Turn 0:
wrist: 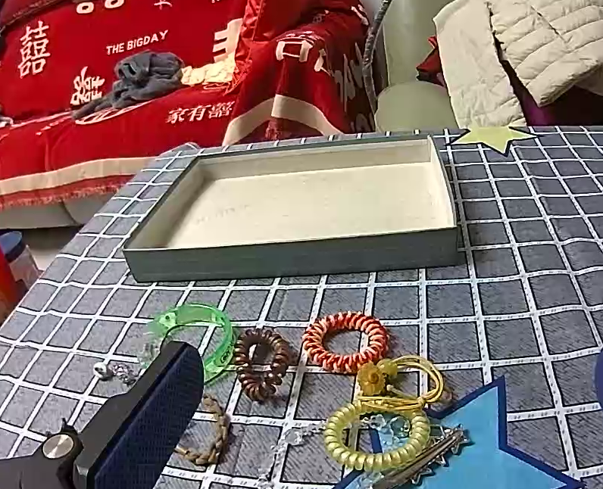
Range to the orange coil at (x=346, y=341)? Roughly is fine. Around 31 centimetres
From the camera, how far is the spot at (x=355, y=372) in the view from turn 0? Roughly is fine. Around 28 centimetres
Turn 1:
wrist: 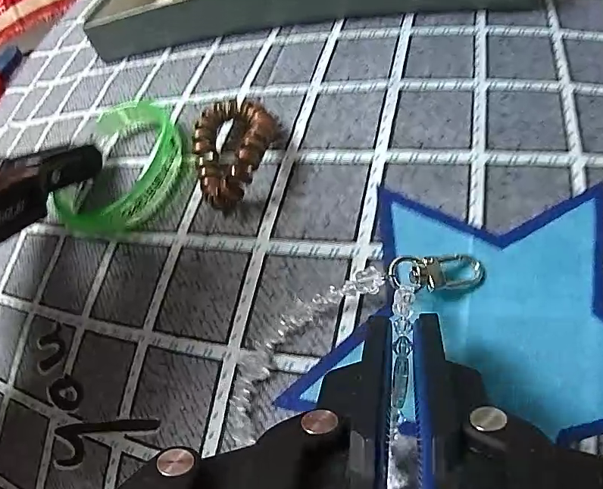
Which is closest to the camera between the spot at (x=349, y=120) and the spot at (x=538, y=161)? The spot at (x=538, y=161)
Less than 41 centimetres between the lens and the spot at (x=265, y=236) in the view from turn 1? Yes
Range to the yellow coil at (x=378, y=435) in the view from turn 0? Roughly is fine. Around 24 centimetres
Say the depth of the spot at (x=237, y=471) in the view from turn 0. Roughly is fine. Around 24 centimetres
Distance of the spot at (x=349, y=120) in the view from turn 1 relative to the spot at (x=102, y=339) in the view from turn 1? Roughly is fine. Around 14 centimetres
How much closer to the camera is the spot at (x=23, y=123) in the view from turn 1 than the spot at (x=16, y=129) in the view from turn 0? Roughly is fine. 130 centimetres
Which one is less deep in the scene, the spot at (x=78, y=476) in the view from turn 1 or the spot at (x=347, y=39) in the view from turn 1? The spot at (x=78, y=476) in the view from turn 1
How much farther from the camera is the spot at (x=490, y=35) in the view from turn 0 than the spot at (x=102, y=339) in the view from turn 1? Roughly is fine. 59 centimetres
